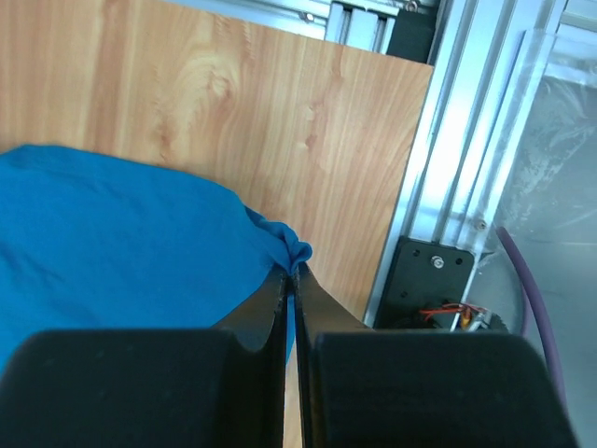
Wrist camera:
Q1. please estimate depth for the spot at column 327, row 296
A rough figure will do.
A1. About 11 cm.

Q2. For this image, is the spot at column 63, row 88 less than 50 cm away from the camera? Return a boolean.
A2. True

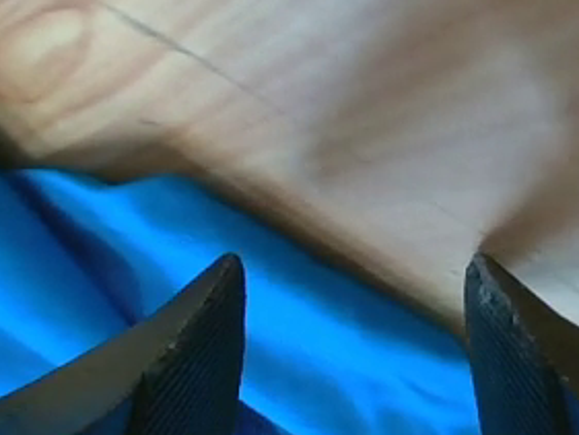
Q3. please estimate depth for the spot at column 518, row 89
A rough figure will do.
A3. About 11 cm.

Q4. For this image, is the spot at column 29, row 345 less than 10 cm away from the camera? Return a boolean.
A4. False

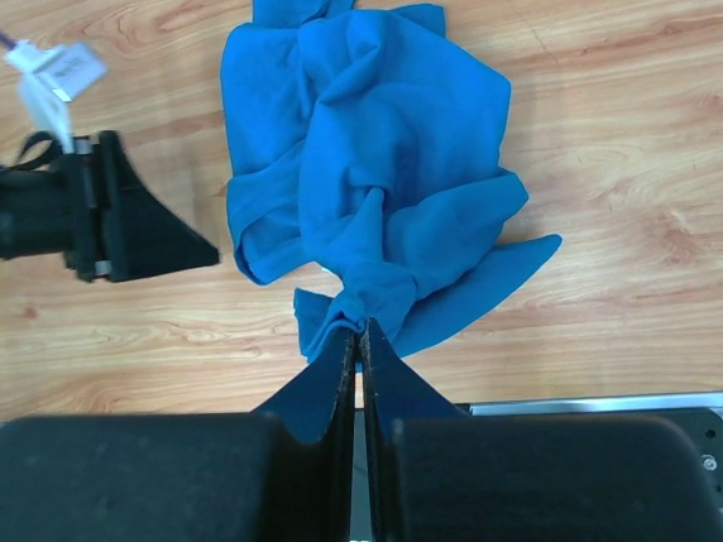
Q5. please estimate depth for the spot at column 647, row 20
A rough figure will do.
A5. About 34 cm.

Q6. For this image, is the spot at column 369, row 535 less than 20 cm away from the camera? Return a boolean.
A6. False

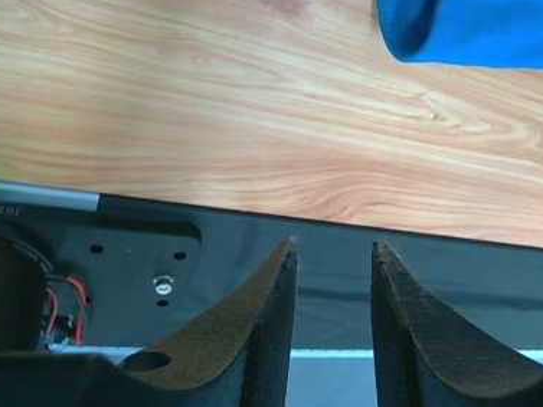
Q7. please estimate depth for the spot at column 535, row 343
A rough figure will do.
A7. About 47 cm.

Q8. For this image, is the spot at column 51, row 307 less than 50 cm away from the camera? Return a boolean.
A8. True

